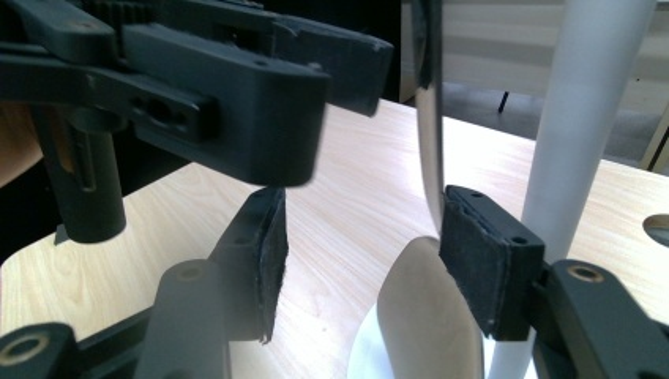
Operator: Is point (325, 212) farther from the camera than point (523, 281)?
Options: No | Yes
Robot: Yes
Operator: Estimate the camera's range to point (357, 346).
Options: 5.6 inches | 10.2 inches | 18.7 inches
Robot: 10.2 inches
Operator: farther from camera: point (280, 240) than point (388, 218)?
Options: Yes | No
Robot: No
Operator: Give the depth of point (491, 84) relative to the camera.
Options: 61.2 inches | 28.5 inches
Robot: 61.2 inches
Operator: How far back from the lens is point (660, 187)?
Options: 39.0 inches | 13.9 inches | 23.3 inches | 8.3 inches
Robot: 13.9 inches
